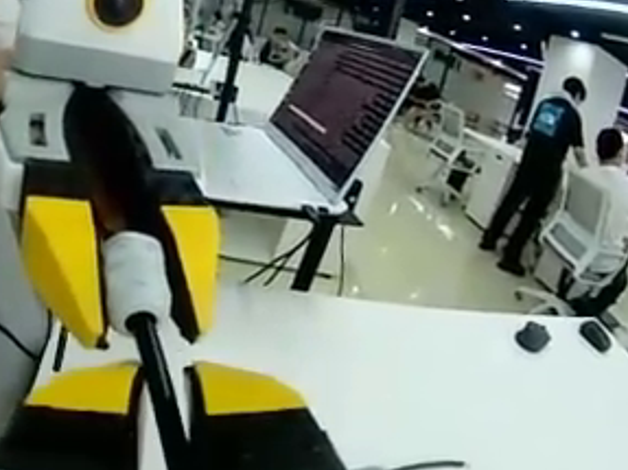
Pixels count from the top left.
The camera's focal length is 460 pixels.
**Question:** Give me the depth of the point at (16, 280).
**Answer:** 0.37 m.

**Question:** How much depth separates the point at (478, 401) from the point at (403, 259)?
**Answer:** 2.33 m.

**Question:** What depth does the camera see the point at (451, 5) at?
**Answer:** 5.09 m.

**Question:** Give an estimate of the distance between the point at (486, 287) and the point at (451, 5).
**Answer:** 3.80 m.

